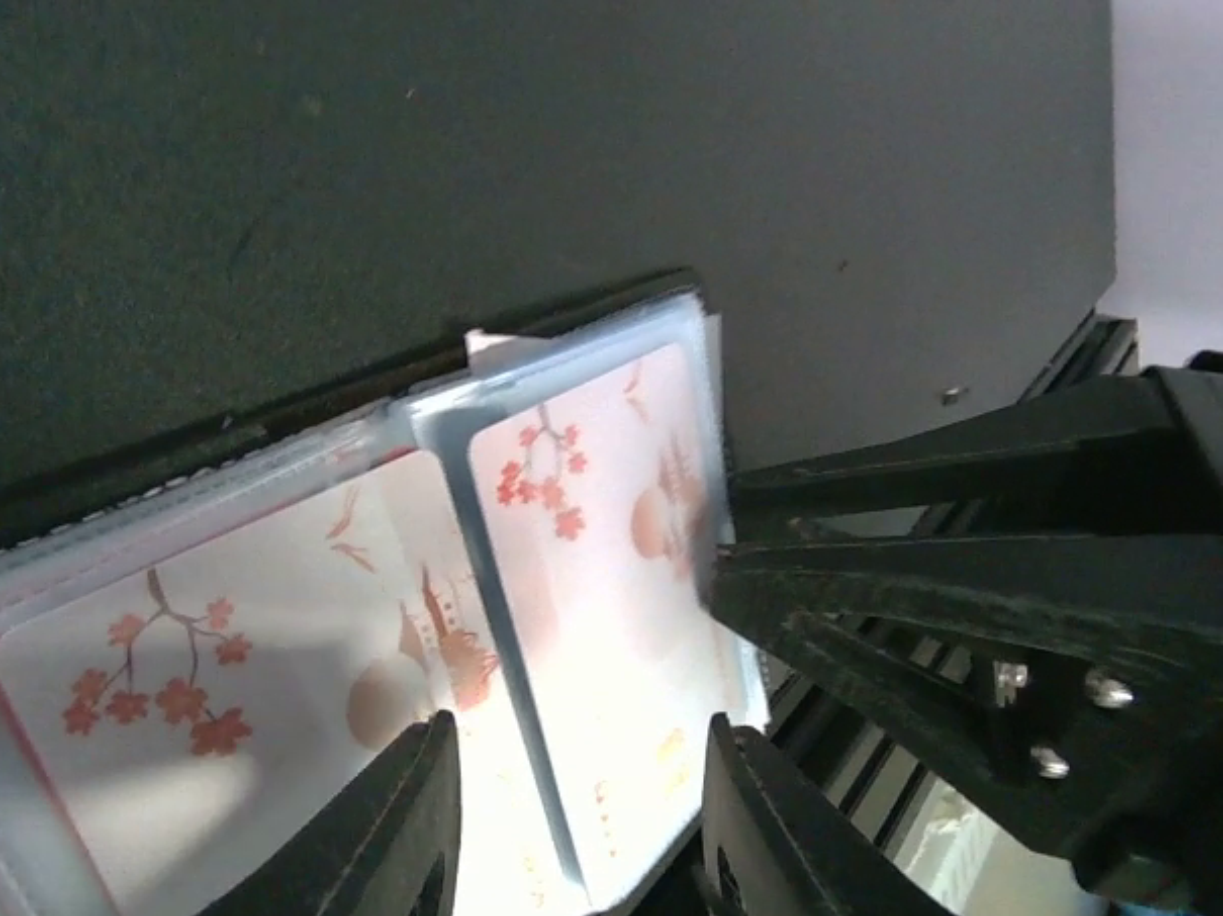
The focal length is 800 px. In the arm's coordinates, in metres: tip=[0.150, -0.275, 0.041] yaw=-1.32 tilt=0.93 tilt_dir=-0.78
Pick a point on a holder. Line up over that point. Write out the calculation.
Holder: pixel (506, 648)
Going straight down, the gripper lands at: (453, 722)
Offset right in the picture ≈ 0.009 m
Offset up in the picture ≈ 0.009 m
Picture right, in the arm's axes = (cos(yaw), sin(yaw)) = (cos(-1.32), sin(-1.32)) = (0.248, -0.969)
Picture up, in the arm's axes = (-sin(yaw), cos(yaw)) = (0.969, 0.248)
Move = offset right × picture right + offset up × picture up = 0.009 × (0.248, -0.969) + 0.009 × (0.969, 0.248) = (0.011, -0.006) m
New position = tip + move = (0.150, -0.275) + (0.011, -0.006) = (0.161, -0.281) m
Length of the move = √(0.011² + (-0.006)²) = 0.013 m
Lined up before moving (within 0.02 m)? 0.013 < 0.02, so yes
